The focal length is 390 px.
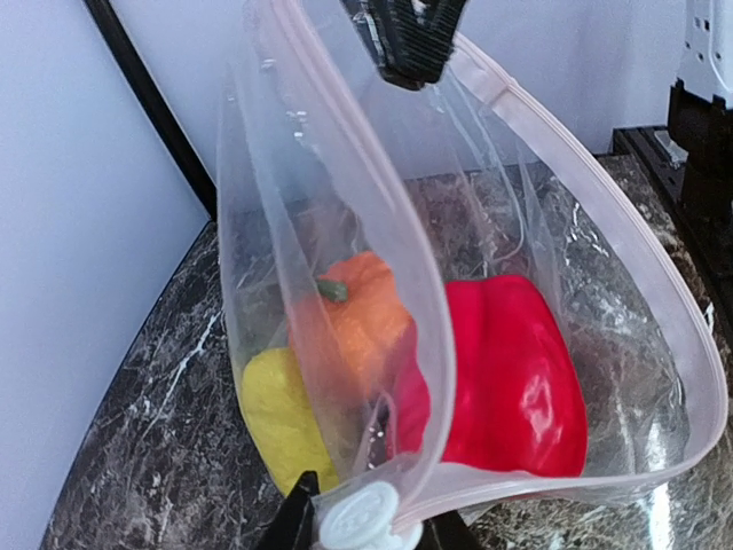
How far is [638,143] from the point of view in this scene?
0.440 meters

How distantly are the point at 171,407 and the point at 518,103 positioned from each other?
0.436 meters

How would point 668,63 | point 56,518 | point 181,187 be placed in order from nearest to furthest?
point 56,518, point 668,63, point 181,187

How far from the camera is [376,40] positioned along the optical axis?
9.5 centimetres

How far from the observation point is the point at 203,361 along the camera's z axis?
1.413ft

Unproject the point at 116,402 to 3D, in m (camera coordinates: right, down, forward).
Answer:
(-0.316, 0.165, 0.431)

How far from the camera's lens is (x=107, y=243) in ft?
1.687

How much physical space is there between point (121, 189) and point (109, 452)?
0.397 meters

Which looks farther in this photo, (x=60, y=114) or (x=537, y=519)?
(x=60, y=114)

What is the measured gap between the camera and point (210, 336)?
45.9cm

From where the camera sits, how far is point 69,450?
1.305 ft

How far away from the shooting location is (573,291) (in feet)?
1.075

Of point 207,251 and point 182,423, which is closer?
point 182,423

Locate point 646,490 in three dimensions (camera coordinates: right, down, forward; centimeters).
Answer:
(19.2, 14.2, 18.4)

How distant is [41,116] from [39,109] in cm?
1.2

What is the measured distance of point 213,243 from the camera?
62.2 centimetres

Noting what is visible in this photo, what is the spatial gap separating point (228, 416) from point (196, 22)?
1.836 ft

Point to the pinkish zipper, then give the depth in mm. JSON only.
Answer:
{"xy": [596, 183], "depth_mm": 113}
